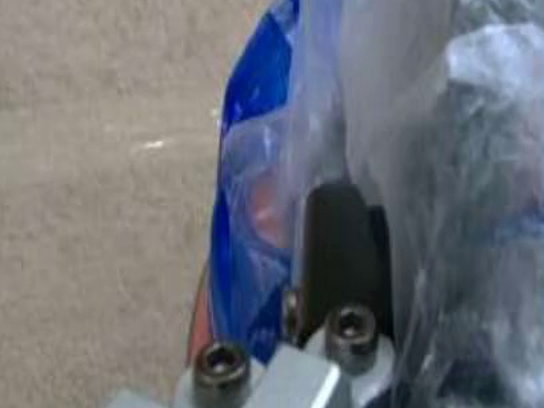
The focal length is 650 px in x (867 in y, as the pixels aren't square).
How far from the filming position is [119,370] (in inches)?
17.27

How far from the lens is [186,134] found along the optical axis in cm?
49.5

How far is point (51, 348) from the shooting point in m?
0.430

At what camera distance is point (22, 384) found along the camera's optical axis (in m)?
0.419

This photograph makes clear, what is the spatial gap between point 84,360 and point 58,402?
0.024 m

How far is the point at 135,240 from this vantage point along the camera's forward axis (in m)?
0.464

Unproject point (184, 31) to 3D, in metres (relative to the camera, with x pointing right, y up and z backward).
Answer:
(-0.066, 0.101, -0.517)

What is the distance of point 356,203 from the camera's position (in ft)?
0.397

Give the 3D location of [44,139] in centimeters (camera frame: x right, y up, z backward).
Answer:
(-15.2, 3.4, -46.4)

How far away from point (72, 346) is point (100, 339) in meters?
0.017

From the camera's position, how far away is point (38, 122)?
0.465 meters

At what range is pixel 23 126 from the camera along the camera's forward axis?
461 mm

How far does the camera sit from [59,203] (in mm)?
455

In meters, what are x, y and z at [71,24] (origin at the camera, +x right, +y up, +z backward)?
(-0.144, 0.098, -0.491)
